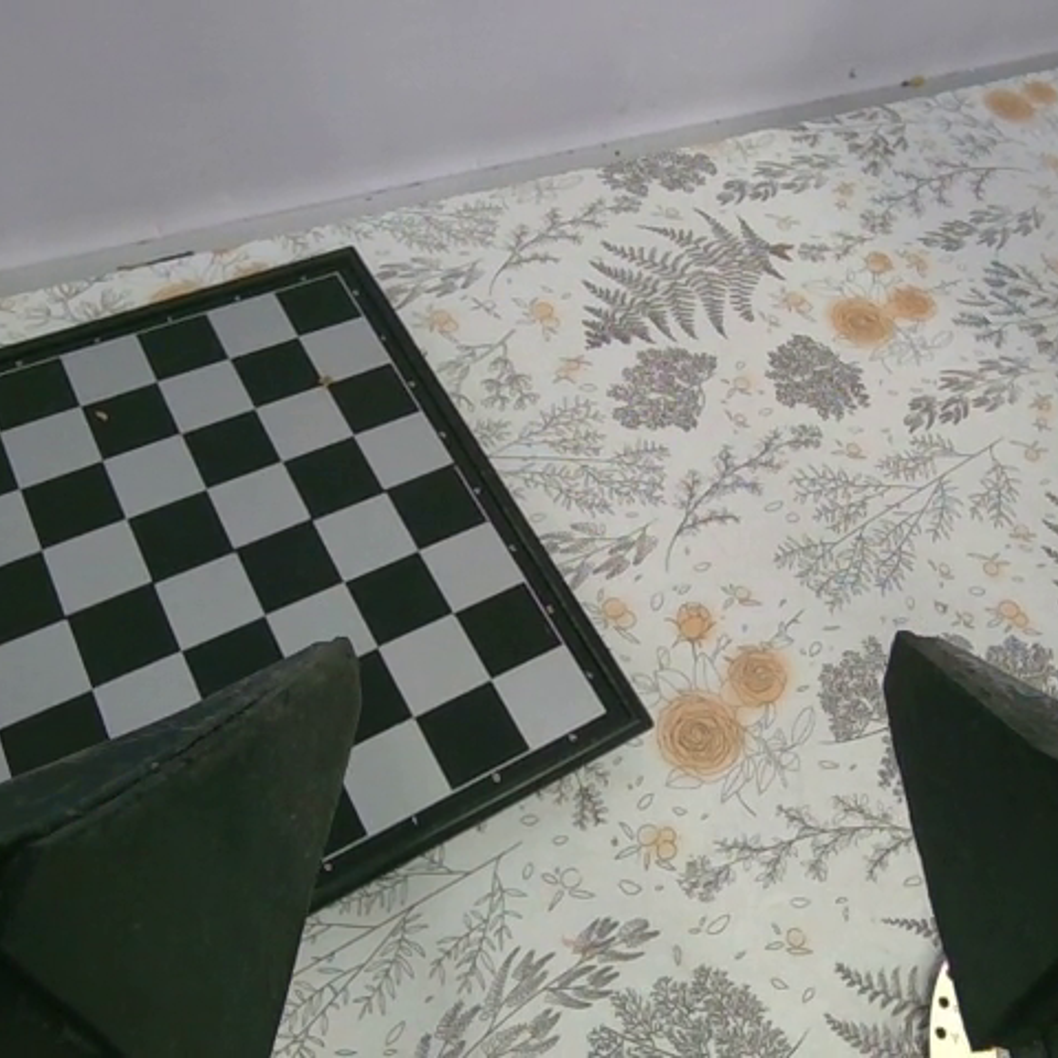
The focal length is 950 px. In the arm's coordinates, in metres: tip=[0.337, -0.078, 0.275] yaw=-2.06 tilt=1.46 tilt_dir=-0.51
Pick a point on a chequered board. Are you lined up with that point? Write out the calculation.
Chequered board: pixel (27, 541)
Where the gripper would land, going straight down: (541, 959)
Error right in the picture: about -0.232 m
Error up in the picture: about 0.157 m
Picture right, in the arm's axes = (cos(yaw), sin(yaw)) = (cos(-2.06), sin(-2.06)) = (-0.470, -0.883)
Picture up, in the arm's axes = (-sin(yaw), cos(yaw)) = (0.883, -0.470)
Move = error right * picture right + error up * picture up = -0.232 * (-0.470, -0.883) + 0.157 * (0.883, -0.470) = (0.248, 0.131) m
Target = tip + move = (0.337, -0.078) + (0.248, 0.131) = (0.585, 0.053) m
Length of the move = sqrt(0.248^2 + 0.131^2) = 0.280 m
Lined up (within 0.02 m)? 0.280 >= 0.02, so no
